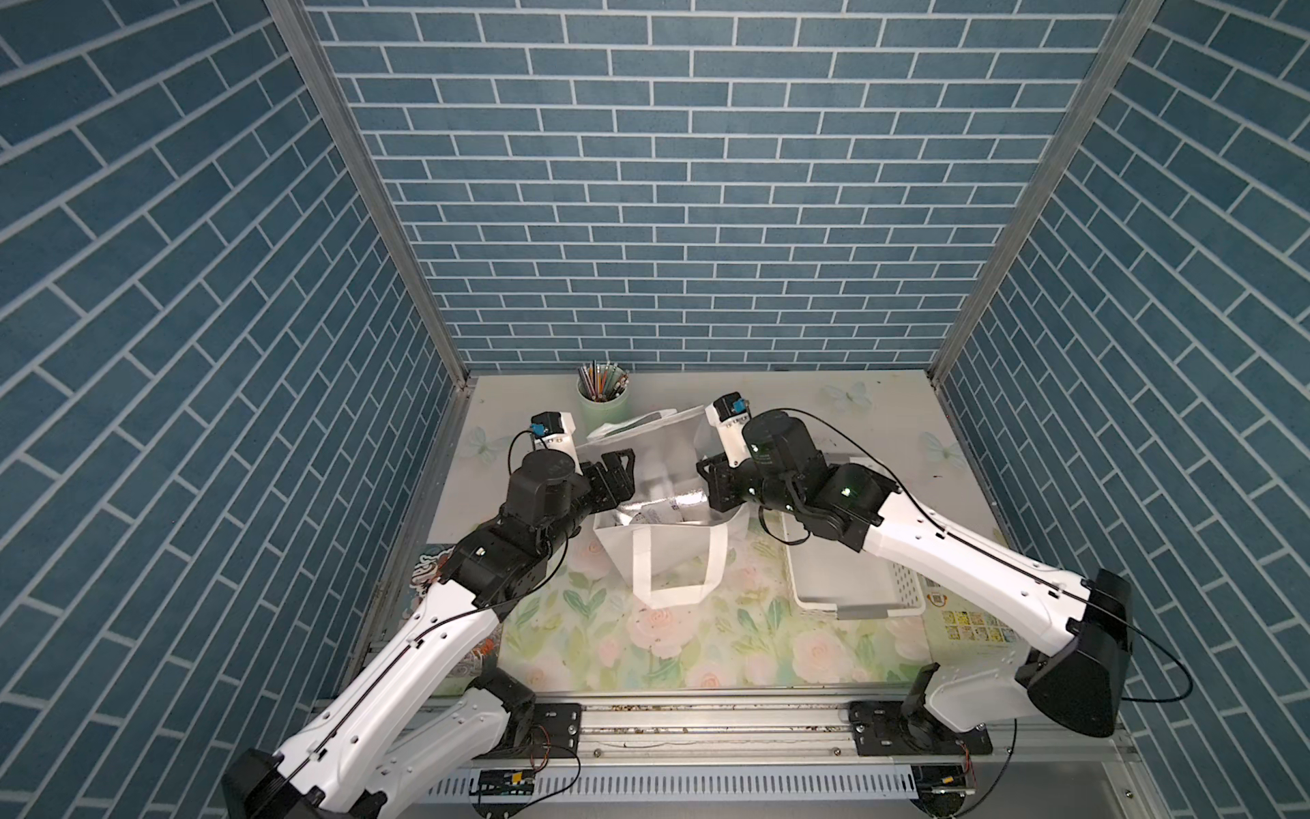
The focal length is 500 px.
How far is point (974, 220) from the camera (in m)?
0.974
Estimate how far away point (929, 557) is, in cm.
47.7
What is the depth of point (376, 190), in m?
0.901
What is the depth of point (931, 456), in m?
1.099
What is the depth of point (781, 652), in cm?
82.8
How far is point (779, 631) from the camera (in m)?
0.848
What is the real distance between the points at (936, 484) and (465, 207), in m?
1.098
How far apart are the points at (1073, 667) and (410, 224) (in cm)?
116.7
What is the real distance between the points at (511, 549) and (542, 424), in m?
0.170
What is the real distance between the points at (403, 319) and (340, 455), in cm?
34.0
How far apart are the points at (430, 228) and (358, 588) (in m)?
0.682
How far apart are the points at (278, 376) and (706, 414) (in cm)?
60.3
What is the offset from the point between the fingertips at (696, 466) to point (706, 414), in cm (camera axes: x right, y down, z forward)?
1.1, -7.7, -6.9
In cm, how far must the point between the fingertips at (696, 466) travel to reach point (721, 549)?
12.5
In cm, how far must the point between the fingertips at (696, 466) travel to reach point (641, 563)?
16.1
